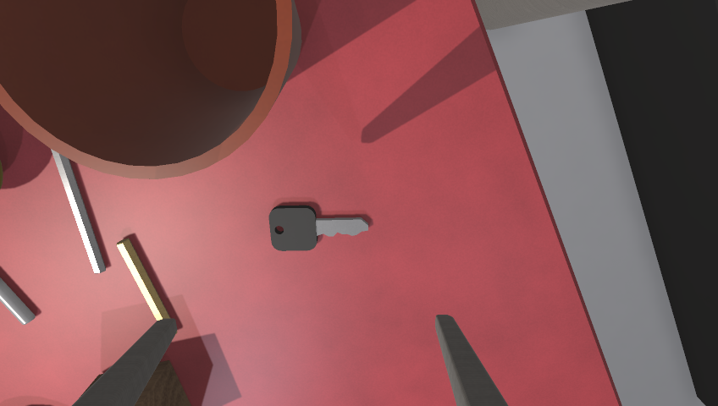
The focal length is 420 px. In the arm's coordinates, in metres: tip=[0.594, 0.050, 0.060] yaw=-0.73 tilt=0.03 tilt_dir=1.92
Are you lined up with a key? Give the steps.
Key: at (307, 227)
Going straight down, the gripper lands at: (327, 226)
Gap right in the picture ~ -0.009 m
Gap up in the picture ~ 0.000 m
Picture right, in the arm's axes = (cos(yaw), sin(yaw)) = (cos(-0.73), sin(-0.73)) = (0.745, -0.667)
Picture up, in the arm's axes = (-sin(yaw), cos(yaw)) = (0.667, 0.745)
Move = gap right * picture right + gap up * picture up = -0.009 * (0.745, -0.667) + 0.000 * (0.667, 0.745) = (-0.007, 0.006) m
New position = tip + move = (0.594, 0.050) + (-0.007, 0.006) = (0.587, 0.056) m
Length of the move = sqrt((-0.007)**2 + 0.006**2) = 0.009 m
Lined up (within 0.02 m)? 0.009 < 0.02, so yes
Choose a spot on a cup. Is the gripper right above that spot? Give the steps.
Cup: at (145, 78)
Going straight down, the gripper lands at: (327, 226)
Gap right in the picture ~ -0.052 m
Gap up in the picture ~ 0.065 m
Picture right, in the arm's axes = (cos(yaw), sin(yaw)) = (cos(-0.73), sin(-0.73)) = (0.745, -0.667)
Picture up, in the arm's axes = (-sin(yaw), cos(yaw)) = (0.667, 0.745)
Move = gap right * picture right + gap up * picture up = -0.052 * (0.745, -0.667) + 0.065 * (0.667, 0.745) = (0.005, 0.083) m
New position = tip + move = (0.594, 0.050) + (0.005, 0.083) = (0.599, 0.133) m
Length of the move = sqrt(0.005**2 + 0.083**2) = 0.083 m
Lined up (within 0.02 m)? 0.083 >= 0.02, so no
